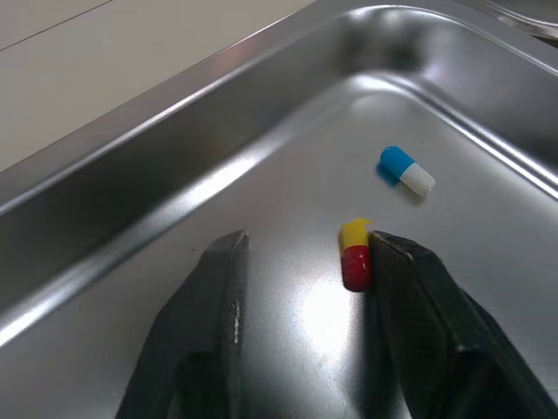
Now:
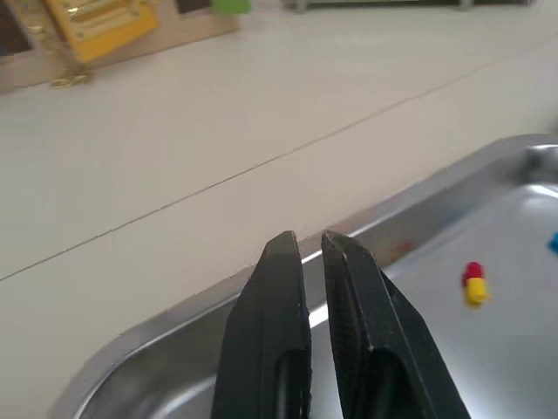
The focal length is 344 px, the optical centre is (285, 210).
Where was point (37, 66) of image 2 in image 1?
out of view
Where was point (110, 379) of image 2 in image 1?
out of view
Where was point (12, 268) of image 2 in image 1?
out of view
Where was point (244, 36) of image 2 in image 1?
out of view
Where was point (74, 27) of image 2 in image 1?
out of view
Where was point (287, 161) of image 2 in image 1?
out of view
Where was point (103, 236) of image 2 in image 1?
out of view
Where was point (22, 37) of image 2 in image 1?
out of view
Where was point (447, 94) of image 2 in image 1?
out of view
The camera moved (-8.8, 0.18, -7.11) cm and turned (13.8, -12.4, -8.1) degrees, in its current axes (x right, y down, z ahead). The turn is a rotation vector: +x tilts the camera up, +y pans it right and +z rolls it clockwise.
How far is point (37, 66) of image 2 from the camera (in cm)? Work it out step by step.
Match in image 1: out of view, so can't triangulate
Estimated depth ≈ 37.3 cm
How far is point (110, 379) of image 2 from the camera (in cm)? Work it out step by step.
Match in image 1: out of view, so can't triangulate
Estimated depth ≈ 12.9 cm
